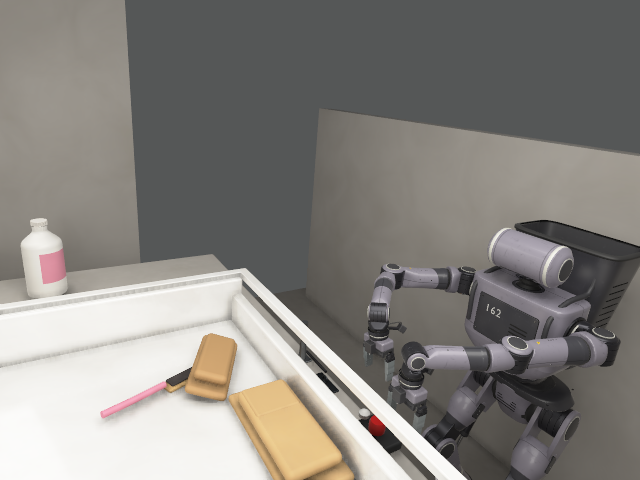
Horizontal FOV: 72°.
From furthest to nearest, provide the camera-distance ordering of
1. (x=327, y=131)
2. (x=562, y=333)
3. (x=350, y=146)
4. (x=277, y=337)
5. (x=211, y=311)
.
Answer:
(x=327, y=131), (x=350, y=146), (x=211, y=311), (x=277, y=337), (x=562, y=333)

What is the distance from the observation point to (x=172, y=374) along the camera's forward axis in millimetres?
1567

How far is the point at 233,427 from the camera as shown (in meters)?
1.350

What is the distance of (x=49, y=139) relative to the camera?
2538mm

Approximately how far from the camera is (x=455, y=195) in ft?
7.667

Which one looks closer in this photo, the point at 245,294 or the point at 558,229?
the point at 558,229

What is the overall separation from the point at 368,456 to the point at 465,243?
1.437 m

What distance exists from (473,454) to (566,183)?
1453 millimetres

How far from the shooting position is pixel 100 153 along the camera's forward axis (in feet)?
8.849

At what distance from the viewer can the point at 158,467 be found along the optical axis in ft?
3.907

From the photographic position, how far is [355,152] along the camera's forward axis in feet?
9.994

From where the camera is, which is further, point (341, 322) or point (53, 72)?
point (341, 322)

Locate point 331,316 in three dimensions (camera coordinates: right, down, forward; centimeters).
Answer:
(9.3, 61.8, 355.5)

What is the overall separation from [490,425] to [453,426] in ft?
2.254

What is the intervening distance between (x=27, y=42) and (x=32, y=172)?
2.295 ft

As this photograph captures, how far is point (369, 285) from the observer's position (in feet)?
10.081

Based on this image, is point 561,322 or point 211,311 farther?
point 211,311

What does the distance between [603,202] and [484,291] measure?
25.93 inches

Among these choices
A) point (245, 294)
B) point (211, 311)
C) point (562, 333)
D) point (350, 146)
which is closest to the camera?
point (562, 333)

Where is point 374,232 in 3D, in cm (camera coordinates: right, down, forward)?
(36.7, -5.0, 296.1)

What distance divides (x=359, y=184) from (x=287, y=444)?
82.48 inches

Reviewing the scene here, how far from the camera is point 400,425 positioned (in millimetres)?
1122

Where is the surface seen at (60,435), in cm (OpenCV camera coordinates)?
(-74.8, 56.3, 126.8)
